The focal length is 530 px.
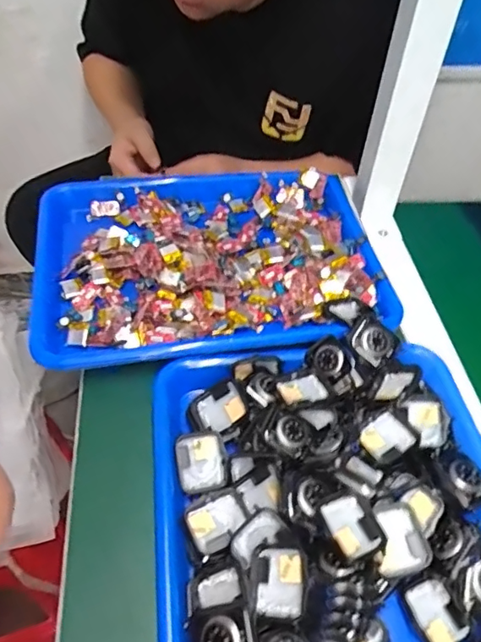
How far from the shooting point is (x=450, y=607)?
34.8cm

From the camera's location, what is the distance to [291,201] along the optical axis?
606mm

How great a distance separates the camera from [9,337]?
0.73 m

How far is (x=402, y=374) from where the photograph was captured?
0.43 meters

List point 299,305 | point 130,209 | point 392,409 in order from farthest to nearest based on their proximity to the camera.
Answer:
point 130,209 → point 299,305 → point 392,409

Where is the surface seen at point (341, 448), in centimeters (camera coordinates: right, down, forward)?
(6.9, 8.7, 36.4)

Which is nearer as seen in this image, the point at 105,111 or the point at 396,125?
the point at 396,125

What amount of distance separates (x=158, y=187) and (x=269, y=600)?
1.409 feet

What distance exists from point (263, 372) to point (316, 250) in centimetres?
17.4

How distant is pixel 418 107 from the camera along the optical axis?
528 millimetres

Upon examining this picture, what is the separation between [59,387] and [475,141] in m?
1.12

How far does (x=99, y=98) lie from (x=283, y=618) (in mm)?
994

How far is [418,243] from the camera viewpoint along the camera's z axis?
721 mm

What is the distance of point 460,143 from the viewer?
1200 mm

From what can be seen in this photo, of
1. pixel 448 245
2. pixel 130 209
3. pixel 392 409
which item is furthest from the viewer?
pixel 448 245

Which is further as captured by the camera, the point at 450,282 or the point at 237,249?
the point at 450,282

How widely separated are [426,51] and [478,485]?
1.230 feet

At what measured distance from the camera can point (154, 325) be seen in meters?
0.47

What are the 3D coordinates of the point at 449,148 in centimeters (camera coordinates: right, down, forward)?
(47.0, -38.8, 120.4)

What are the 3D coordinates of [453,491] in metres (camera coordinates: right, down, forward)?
(0.148, 0.118, 0.370)

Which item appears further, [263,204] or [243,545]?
[263,204]

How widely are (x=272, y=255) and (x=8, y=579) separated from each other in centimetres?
53.4

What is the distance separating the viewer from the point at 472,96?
1100 millimetres
